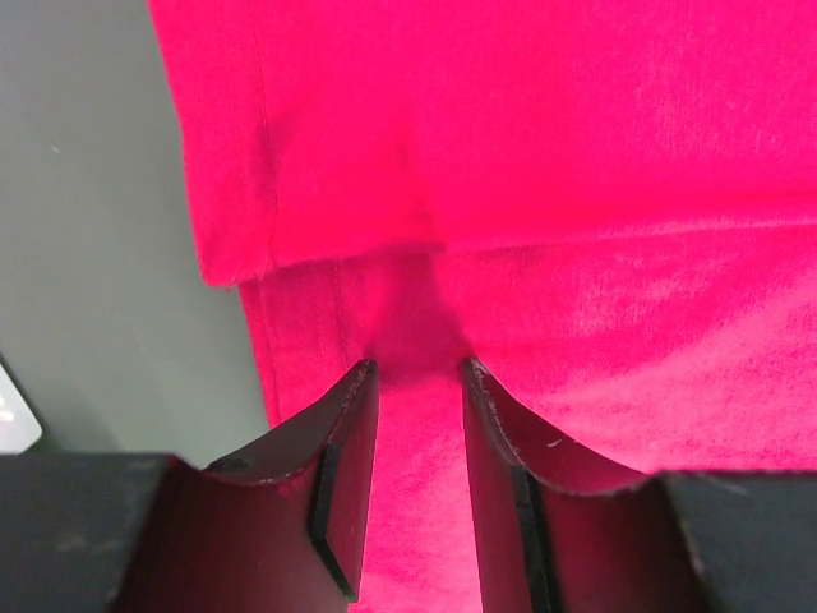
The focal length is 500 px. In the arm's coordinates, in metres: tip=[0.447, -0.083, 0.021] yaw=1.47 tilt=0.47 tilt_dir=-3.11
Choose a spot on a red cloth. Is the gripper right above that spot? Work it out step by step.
Red cloth: pixel (559, 190)
Where the gripper would land: (418, 369)
Offset right in the image ~ 0.037 m
Offset up in the image ~ 0.054 m
Image right, in the arm's axes = (cos(yaw), sin(yaw)) = (cos(1.47), sin(1.47)) = (0.101, 0.995)
Image up, in the arm's axes = (-sin(yaw), cos(yaw)) = (-0.995, 0.101)
Move = offset right * image right + offset up * image up = 0.037 * (0.101, 0.995) + 0.054 * (-0.995, 0.101) = (-0.050, 0.042) m
Goal = tip + move = (0.447, -0.083) + (-0.050, 0.042) = (0.397, -0.041) m
Distance to move = sqrt((-0.050)**2 + 0.042**2) = 0.065 m
Lined up (within 0.02 m)? 0.065 >= 0.02, so no
